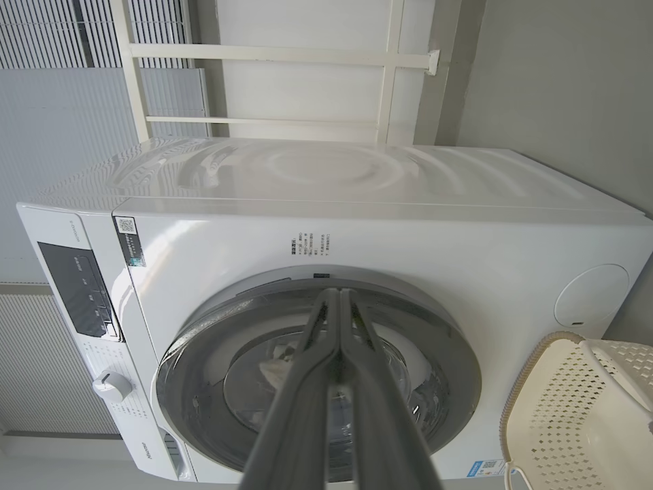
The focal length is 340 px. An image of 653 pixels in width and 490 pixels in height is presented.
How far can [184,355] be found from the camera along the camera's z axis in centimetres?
40.9

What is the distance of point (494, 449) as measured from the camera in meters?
0.598

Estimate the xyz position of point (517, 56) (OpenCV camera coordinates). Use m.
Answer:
(0.429, -0.422, 0.721)

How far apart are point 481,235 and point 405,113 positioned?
0.839 metres

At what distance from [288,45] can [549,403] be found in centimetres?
107.6

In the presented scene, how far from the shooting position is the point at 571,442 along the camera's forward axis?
0.507 metres

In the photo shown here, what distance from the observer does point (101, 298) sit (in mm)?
423

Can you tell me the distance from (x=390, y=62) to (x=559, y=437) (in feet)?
3.212

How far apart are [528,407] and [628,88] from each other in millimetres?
495

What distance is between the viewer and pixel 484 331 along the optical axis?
0.450 meters

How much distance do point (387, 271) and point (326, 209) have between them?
0.344 ft

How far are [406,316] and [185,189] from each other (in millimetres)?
317

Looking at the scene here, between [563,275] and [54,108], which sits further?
[54,108]

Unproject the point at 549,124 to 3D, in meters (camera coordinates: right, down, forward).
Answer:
(0.428, -0.230, 0.619)

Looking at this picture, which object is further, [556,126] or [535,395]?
[556,126]

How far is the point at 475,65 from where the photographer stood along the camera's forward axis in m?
0.905

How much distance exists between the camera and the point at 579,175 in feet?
1.774

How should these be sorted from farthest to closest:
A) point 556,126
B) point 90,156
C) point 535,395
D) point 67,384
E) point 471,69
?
point 67,384, point 90,156, point 471,69, point 556,126, point 535,395

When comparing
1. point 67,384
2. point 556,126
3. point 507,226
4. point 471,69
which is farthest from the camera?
point 67,384

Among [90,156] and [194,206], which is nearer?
[194,206]

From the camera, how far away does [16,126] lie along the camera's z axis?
103.9 centimetres

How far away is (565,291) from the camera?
0.416 m

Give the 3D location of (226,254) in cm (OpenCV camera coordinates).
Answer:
(-11.6, 1.1, 39.0)
